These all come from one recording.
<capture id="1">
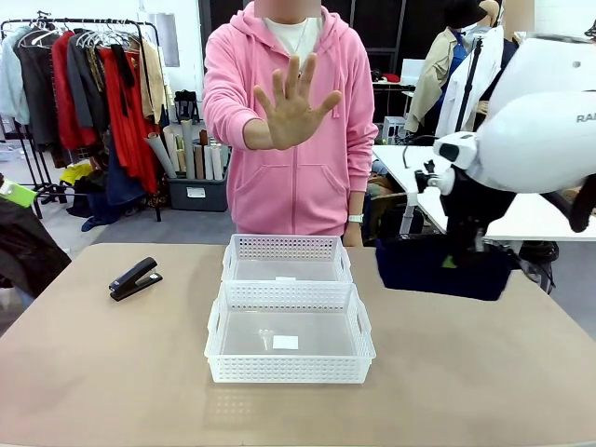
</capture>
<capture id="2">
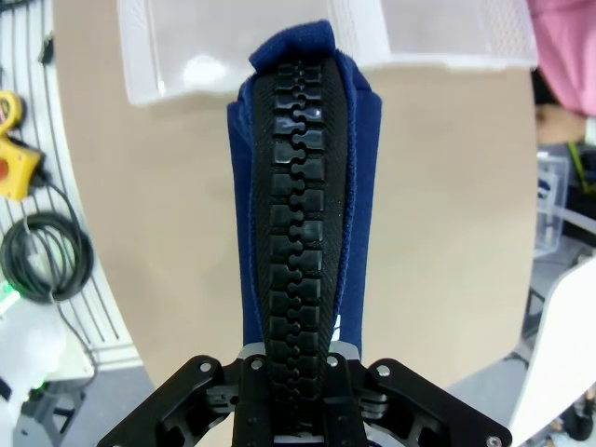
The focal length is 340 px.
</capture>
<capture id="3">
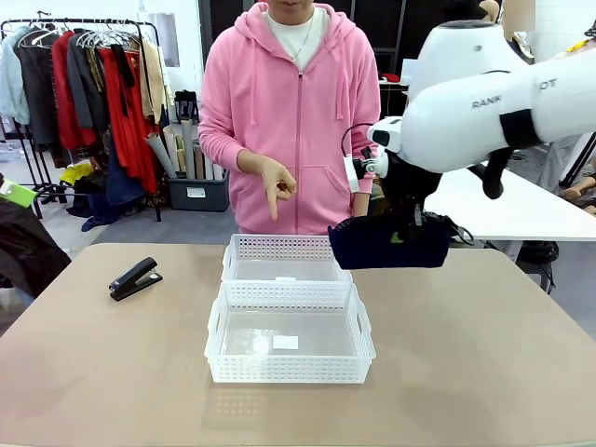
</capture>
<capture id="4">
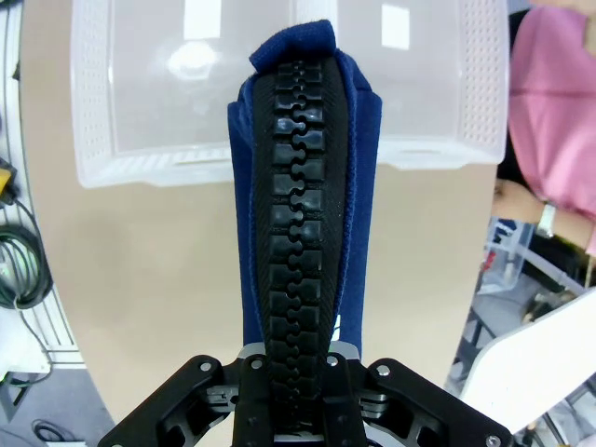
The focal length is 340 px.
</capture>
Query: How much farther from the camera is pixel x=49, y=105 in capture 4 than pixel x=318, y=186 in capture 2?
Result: 0.190 meters
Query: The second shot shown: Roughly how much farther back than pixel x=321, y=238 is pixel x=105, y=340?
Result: 0.413 meters
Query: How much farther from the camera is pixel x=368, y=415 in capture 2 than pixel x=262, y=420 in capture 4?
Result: 0.022 meters
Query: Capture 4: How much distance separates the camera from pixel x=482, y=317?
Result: 1.712 meters
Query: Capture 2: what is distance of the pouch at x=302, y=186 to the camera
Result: 0.078 meters
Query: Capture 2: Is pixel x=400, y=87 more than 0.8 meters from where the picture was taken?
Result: No
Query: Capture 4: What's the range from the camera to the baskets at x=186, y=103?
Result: 0.304 meters
